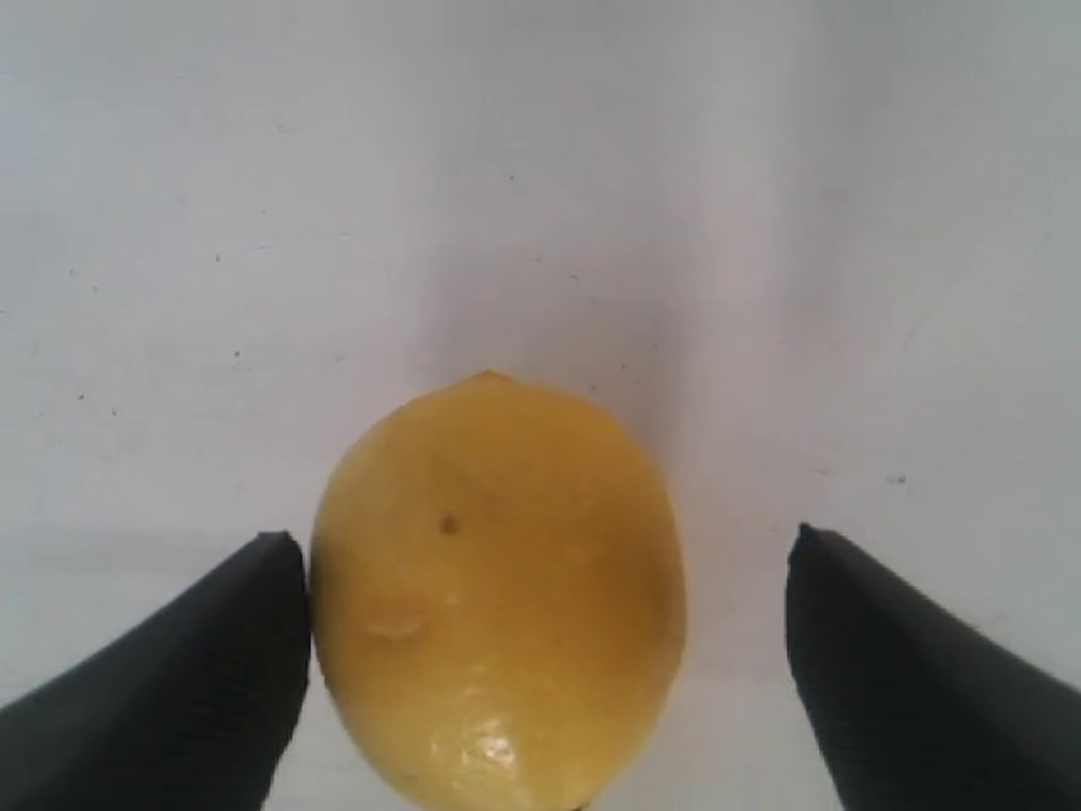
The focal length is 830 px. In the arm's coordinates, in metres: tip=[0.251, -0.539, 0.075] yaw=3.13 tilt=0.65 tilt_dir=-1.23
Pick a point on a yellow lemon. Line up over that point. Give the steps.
Yellow lemon: pixel (499, 592)
Going straight down, the gripper lands at: (548, 589)
Error right in the picture ≈ 0.000 m
Error up in the picture ≈ 0.000 m
Picture right, in the arm's axes = (cos(yaw), sin(yaw)) = (cos(3.13), sin(3.13)) = (-1.000, 0.012)
Picture up, in the arm's axes = (-sin(yaw), cos(yaw)) = (-0.012, -1.000)
Move = error right × picture right + error up × picture up = 0.000 × (-1.000, 0.012) + 0.000 × (-0.012, -1.000) = (0.000, 0.000) m
Goal = tip + move = (0.251, -0.539) + (0.000, 0.000) = (0.251, -0.539) m
Distance to move = √(0.000² + 0.000²) = 0.000 m
Lined up to begin with (within 0.02 m)? 0.000 < 0.02, so yes
